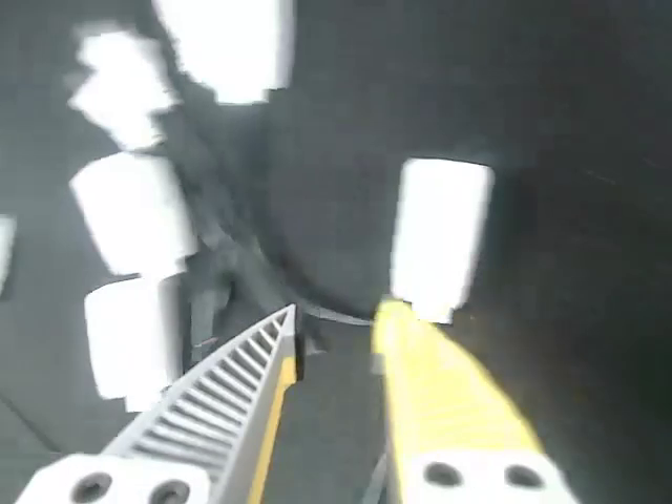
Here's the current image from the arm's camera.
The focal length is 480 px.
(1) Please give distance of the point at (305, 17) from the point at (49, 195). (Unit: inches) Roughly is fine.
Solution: 6 in
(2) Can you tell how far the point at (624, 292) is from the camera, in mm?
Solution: 171 mm
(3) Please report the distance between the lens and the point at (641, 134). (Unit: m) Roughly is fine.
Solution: 0.17 m
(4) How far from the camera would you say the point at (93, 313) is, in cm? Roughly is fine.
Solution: 23 cm
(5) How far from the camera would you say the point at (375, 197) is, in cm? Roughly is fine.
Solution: 20 cm
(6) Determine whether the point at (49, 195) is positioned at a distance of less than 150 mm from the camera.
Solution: No
